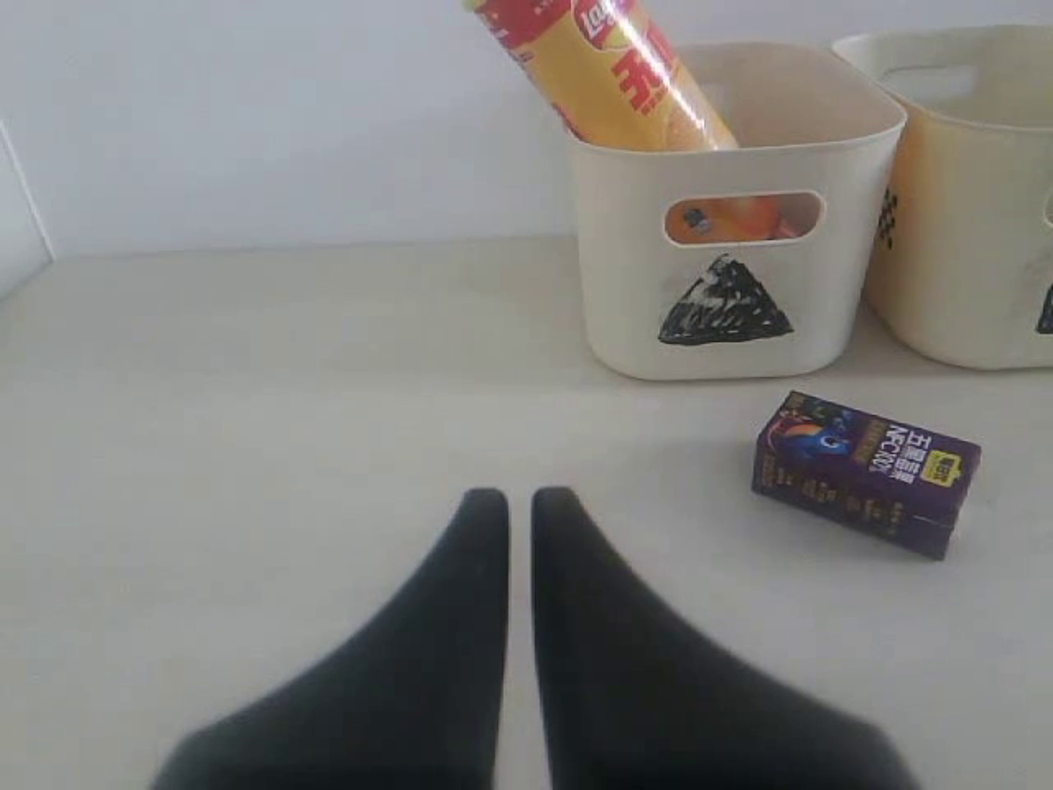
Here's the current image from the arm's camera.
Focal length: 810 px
> What's the camera depth reading for the dark purple carton? Report lengths in centimeters. Roughly is fine. Number only.
36
> To grasp the dark purple carton, what opening width is needed? Report lengths in centimeters. Roughly is fine. Number only.
6
